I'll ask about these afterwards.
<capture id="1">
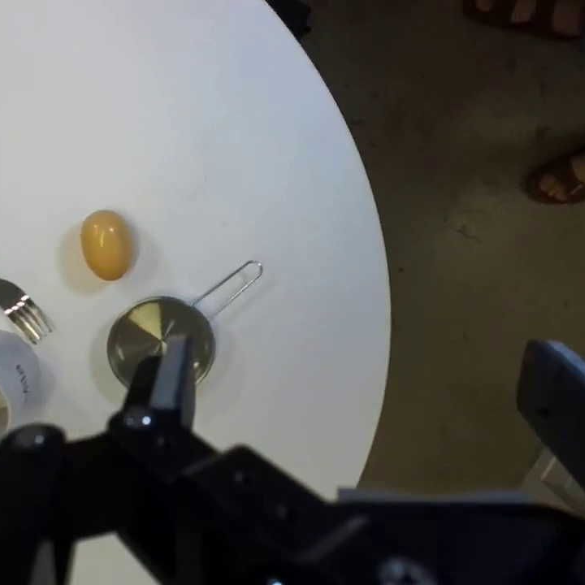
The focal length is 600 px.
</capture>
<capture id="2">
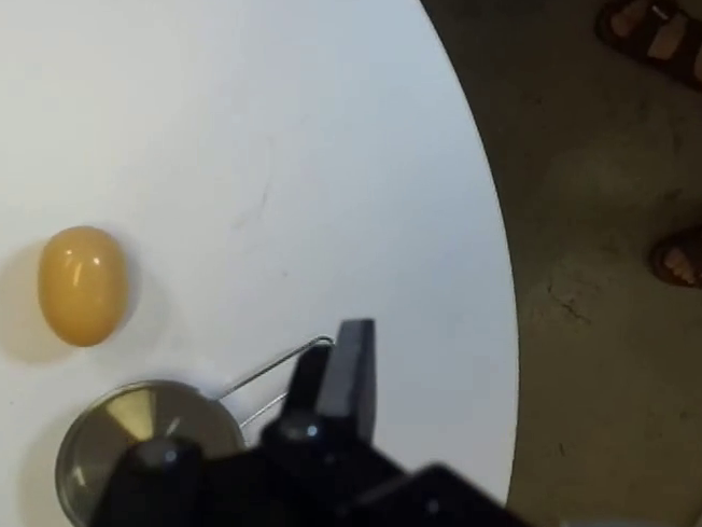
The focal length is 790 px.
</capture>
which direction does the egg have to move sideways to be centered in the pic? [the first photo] Right.
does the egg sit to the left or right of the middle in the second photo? Left.
